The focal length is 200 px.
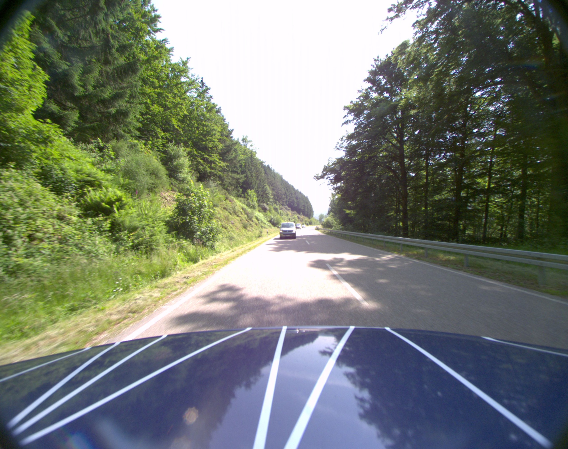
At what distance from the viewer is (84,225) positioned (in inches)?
257

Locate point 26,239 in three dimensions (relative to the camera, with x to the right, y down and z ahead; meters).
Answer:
(-6.62, 0.34, 5.10)

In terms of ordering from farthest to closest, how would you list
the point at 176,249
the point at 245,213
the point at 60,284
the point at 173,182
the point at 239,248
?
the point at 245,213, the point at 173,182, the point at 239,248, the point at 176,249, the point at 60,284

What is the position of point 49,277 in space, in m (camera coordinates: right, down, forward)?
(-5.64, 1.22, 4.76)

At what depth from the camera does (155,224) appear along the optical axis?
9132 millimetres

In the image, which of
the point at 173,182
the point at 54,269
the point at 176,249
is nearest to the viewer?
the point at 54,269

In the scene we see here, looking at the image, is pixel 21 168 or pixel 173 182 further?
pixel 173 182

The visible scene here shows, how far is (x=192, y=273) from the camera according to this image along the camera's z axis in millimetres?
7088

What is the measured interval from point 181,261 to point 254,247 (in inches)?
260

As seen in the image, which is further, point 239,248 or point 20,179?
point 239,248

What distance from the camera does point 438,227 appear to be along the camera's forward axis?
25266 mm

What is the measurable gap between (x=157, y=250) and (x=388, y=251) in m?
11.6

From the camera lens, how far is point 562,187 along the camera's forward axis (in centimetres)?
1142

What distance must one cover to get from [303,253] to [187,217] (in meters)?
6.66

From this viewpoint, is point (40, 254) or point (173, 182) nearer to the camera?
point (40, 254)

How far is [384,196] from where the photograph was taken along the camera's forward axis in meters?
33.6

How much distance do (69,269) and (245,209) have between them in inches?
1473

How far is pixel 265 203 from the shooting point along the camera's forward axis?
72.5 m

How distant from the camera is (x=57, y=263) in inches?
205

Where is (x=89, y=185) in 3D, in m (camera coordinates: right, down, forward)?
(-7.88, -1.67, 8.03)

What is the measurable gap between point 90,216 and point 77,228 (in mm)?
1063

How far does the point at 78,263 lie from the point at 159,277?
7.23 feet

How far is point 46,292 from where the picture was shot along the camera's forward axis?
447 cm
